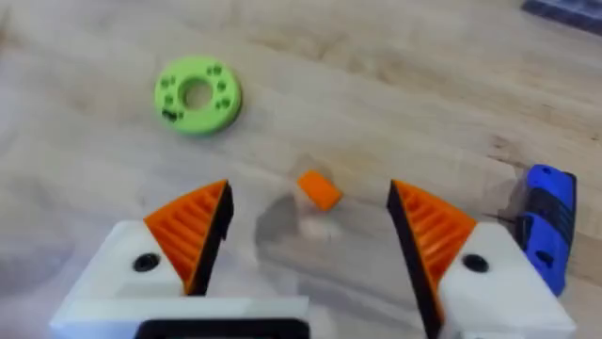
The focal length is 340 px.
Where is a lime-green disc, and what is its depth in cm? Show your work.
Position in the image: (201, 121)
Edge pixels: (154, 95), (240, 95)
Size in the image = 240 - 154 = 86 px
Actual size: about 9.0 cm
Depth = focal length * actual size / size in the image = 340 * 9.0 / 86 = 35.6 cm
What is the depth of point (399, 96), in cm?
38.0
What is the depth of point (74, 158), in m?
0.373
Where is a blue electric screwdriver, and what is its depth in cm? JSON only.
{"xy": [546, 217], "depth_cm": 32.9}
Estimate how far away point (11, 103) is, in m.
0.382
